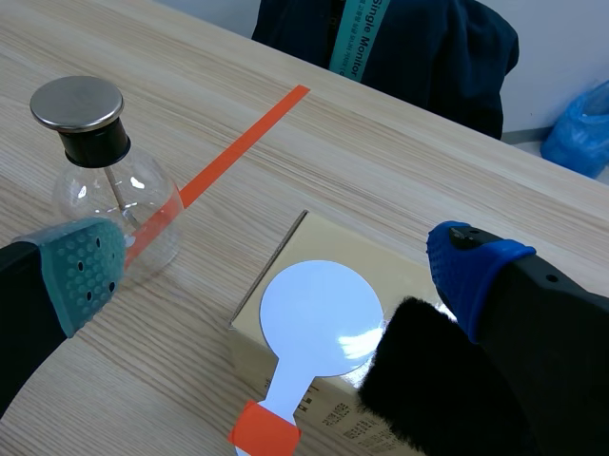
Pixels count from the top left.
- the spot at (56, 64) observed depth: 49.3 centimeters
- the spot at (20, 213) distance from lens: 34.9 centimeters
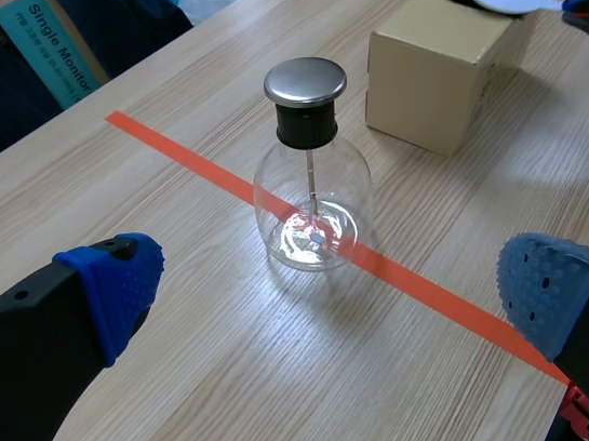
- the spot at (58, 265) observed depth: 8.3 centimeters
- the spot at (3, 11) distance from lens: 51.1 centimeters
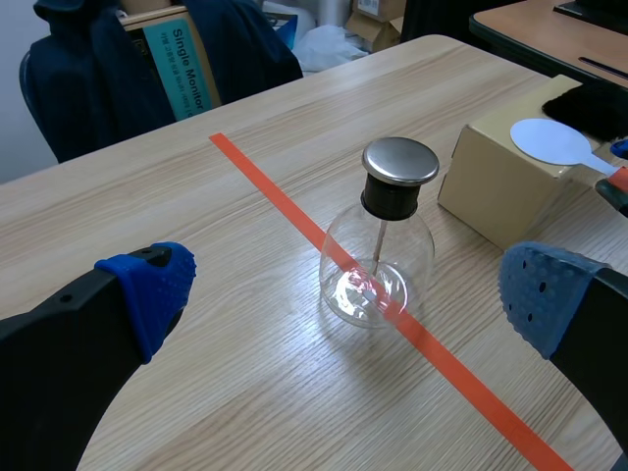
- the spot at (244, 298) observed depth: 35.6 centimeters
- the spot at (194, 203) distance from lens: 43.8 centimeters
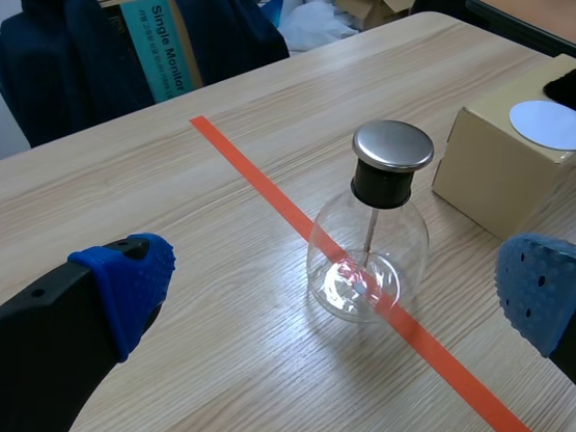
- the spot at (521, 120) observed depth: 34.3 centimeters
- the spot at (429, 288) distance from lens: 35.4 centimeters
